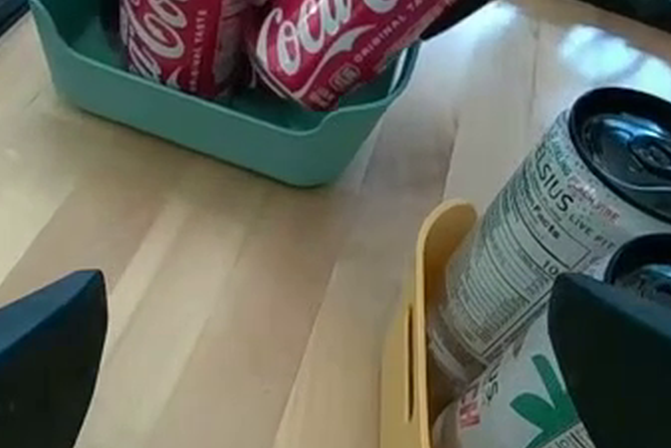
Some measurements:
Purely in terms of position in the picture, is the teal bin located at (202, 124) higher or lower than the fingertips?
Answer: Higher.
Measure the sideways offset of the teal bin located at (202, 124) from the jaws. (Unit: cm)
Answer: Left by 3.6 cm.
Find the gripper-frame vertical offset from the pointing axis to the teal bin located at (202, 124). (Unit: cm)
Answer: Down by 2.8 cm.
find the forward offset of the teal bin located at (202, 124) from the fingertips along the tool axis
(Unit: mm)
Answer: 235 mm.
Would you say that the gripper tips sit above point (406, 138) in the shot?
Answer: No.
